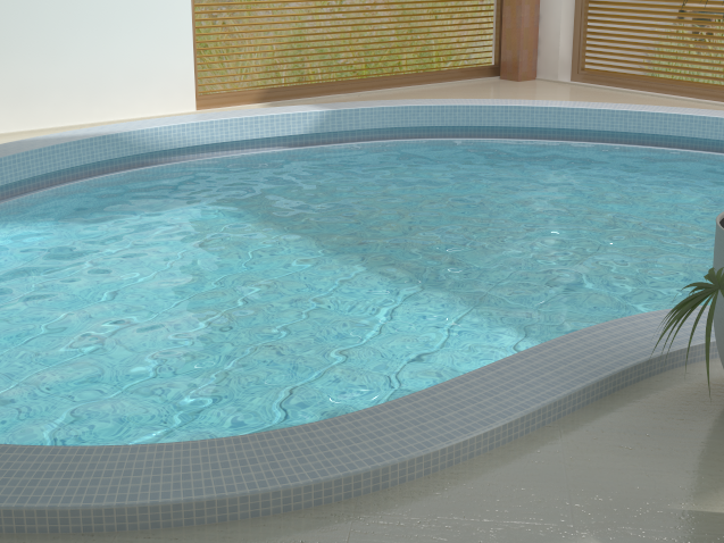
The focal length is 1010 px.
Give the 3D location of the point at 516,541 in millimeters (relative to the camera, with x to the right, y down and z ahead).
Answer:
(420, 731, 2767)

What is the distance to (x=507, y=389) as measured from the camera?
3.49m

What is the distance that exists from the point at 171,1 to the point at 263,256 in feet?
12.6

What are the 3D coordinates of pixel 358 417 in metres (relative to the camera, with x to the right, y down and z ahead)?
(-0.01, 0.47, 3.29)

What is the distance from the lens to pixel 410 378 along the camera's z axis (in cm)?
438

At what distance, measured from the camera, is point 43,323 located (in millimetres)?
5012

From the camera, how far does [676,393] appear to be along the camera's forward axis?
3.64 meters

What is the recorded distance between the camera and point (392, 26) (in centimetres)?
1643

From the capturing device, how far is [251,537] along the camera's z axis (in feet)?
9.14

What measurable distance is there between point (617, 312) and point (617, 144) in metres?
4.46

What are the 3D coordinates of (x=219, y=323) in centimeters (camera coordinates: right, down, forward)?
(-70, 25, 501)

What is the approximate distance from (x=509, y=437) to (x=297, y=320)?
194 cm

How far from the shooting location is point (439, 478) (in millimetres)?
3080

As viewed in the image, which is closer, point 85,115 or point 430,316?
point 430,316

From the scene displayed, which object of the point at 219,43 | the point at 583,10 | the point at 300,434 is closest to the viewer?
the point at 300,434

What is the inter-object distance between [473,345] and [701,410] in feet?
4.57

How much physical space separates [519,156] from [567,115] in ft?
2.81

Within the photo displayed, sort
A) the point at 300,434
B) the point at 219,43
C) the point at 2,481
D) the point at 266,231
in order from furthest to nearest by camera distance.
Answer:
the point at 219,43 > the point at 266,231 > the point at 300,434 > the point at 2,481

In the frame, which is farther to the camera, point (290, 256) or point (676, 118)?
point (676, 118)

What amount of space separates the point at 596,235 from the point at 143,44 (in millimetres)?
4557

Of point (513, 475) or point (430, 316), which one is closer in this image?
point (513, 475)

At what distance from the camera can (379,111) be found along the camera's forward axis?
9.30m

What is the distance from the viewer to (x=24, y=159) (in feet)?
24.1
